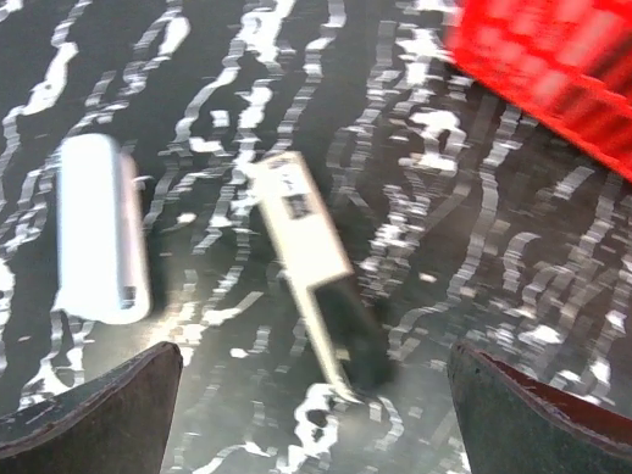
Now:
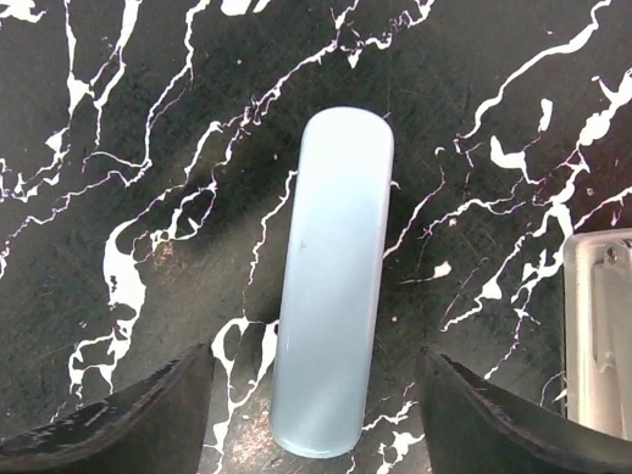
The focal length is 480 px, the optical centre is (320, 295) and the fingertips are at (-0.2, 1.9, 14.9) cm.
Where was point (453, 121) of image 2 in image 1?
[165, 135]
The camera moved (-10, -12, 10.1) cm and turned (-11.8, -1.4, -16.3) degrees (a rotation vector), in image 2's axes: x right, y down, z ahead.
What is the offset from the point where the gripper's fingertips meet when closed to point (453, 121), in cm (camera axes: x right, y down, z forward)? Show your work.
Match in image 1: (165, 135)
Lens distortion: small
Corrected for the turn = (165, 135) rotated by (11.8, 1.4, 16.3) degrees = (233, -23)
Parallax in x = 233 − 453 = -220 px
Pixels from centre = 233 − 320 = -87 px
Depth = (focal length × move right − pixels from centre × move ahead) / parallax = (480 × (-10) − (-87) × 10.1) / (-220) = (-4800 − (-878.7)) / (-220) = -3921.3 / (-220) = 17.8 cm
Right of the camera = (x − centre x) × depth / focal length = (453 − 320) × 17.8 / 480 = 4.9 cm
Down from the camera = (y − centre y) × depth / focal length = (121 − 295) × 17.8 / 480 = -6.5 cm
Offset = (right, down, depth) − fingertips = (4.9, -6.5, 17.8) − (-0.2, 1.9, 14.9) = (5.1, -8.4, 2.9) cm
Would the fingertips close on that exact spot? no
